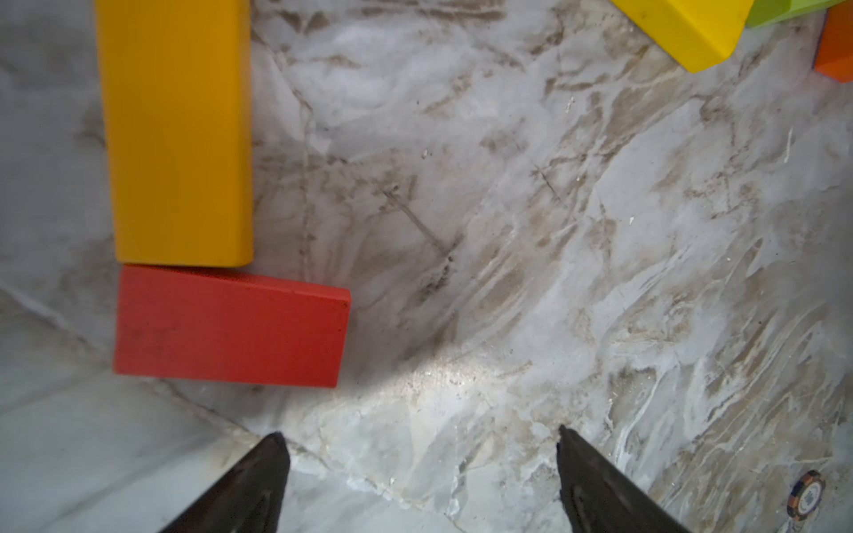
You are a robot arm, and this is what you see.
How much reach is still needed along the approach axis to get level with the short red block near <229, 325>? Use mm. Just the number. 12
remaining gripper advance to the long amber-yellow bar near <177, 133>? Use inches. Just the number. 1.0
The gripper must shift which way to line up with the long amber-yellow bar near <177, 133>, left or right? left
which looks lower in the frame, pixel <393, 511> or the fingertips pixel <393, 511>
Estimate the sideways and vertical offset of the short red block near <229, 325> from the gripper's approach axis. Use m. left 0.058, up 0.035
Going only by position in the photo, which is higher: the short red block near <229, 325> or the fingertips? the short red block near <229, 325>
